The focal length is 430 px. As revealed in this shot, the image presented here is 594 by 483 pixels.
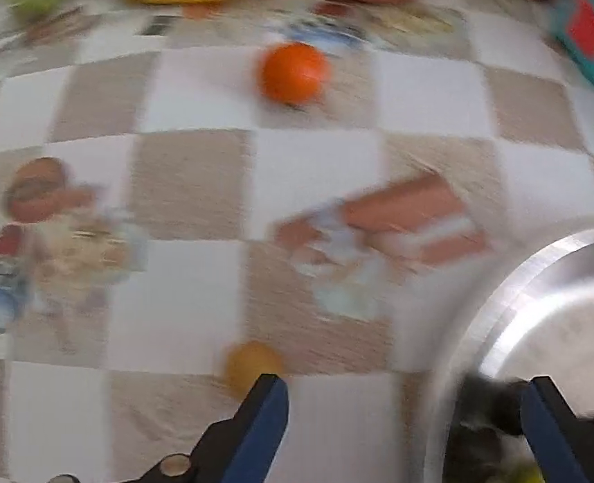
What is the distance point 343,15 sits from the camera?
255mm

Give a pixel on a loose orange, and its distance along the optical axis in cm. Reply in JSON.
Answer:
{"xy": [293, 73], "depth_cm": 20.0}

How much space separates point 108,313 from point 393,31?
0.766 feet

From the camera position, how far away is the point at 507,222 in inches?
7.83

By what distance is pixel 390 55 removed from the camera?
24.0 cm

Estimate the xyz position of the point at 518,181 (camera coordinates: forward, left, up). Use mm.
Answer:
(207, -119, 34)

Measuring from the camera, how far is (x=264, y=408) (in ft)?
0.325

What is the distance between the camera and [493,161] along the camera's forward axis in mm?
212

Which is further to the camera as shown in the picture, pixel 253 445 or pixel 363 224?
pixel 363 224

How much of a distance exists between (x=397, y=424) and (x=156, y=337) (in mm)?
114

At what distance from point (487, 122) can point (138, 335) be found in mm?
217

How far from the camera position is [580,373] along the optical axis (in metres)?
0.170

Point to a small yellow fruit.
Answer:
(252, 366)

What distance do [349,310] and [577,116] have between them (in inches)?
7.84

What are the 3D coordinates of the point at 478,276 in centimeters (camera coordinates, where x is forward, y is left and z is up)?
(19.0, -8.6, -1.6)

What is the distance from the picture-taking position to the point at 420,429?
138 millimetres

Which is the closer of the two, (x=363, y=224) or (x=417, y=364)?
(x=417, y=364)

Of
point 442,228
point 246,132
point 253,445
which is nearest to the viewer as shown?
point 253,445

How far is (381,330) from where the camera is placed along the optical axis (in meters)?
0.183

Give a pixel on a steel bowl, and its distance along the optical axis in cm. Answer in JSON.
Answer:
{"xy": [539, 258], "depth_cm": 15.9}
